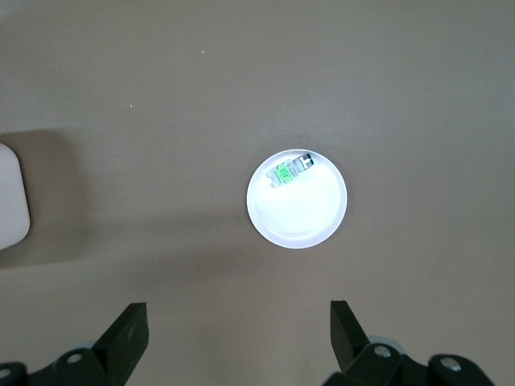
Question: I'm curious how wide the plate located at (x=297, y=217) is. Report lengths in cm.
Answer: Roughly 18.5 cm.

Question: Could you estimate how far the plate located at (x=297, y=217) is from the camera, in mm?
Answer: Looks like 592 mm.

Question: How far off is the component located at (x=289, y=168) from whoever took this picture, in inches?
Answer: Roughly 21.9 in.

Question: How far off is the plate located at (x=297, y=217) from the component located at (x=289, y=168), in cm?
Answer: roughly 9.9 cm

